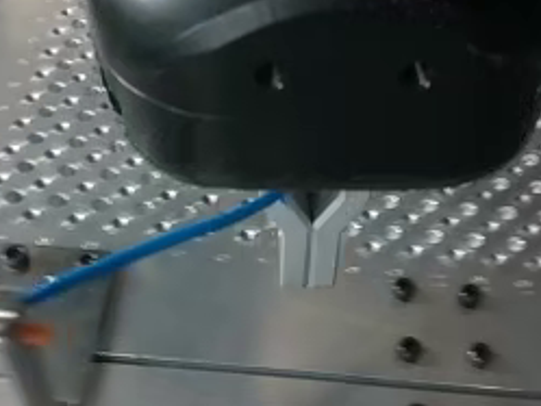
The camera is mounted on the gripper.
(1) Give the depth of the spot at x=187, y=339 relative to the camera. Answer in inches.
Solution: 10.7 in.
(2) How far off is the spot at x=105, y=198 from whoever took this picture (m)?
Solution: 0.313 m.
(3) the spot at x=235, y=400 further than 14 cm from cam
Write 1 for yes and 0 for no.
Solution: 1
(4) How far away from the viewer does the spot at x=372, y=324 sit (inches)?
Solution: 11.2 in.
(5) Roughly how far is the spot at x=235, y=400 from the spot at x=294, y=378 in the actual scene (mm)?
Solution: 26 mm.
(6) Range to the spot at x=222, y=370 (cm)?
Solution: 26.4 cm.
